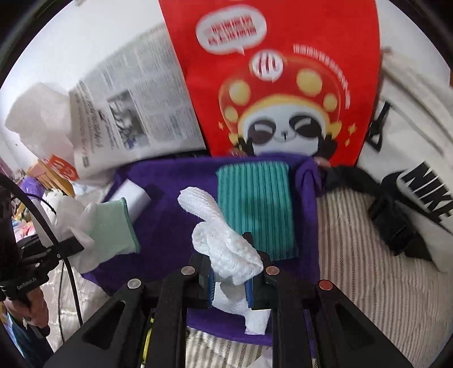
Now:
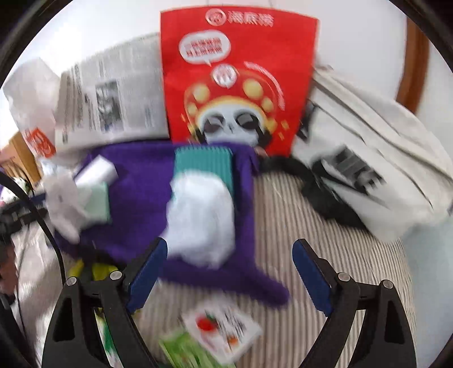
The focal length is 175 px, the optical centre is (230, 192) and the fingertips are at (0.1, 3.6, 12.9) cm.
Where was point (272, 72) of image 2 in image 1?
[331, 57]
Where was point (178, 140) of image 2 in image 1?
[219, 153]
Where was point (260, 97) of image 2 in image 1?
[319, 92]
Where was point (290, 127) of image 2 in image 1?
[357, 130]
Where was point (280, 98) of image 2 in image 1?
[345, 92]
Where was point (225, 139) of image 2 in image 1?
[277, 149]
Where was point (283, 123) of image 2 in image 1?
[349, 126]
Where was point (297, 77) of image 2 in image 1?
[363, 65]
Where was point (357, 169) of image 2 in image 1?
[433, 190]
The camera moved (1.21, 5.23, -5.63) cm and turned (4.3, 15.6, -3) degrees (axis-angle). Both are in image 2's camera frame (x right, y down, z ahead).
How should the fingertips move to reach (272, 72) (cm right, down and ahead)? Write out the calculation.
In image 1: (331, 57)
Lens distortion: too large to triangulate
Depth: about 20.3 cm
Right of the camera: about 6.1 cm
Down from the camera: about -17.3 cm
From the fingertips = (right, down, depth) - fingertips = (6.1, -17.3, 20.3) - (0.1, 3.6, 12.9) = (6.0, -20.9, 7.4) cm
Would closing now pinch that exact spot? no
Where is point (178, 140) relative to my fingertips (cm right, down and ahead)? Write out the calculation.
In image 1: (219, 153)
Lens distortion: too large to triangulate
Depth: about 30.4 cm
Right of the camera: about -9.5 cm
Down from the camera: about -9.7 cm
From the fingertips = (right, down, depth) - fingertips = (-9.5, -9.7, 30.4) - (0.1, 3.6, 12.9) = (-9.6, -13.3, 17.5) cm
Would closing now pinch that exact spot? no
